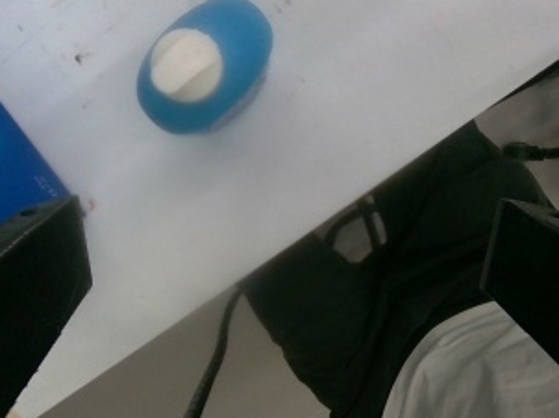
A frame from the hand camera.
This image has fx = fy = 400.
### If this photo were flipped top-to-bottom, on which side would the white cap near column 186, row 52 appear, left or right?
left

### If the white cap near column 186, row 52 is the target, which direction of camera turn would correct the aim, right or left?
left

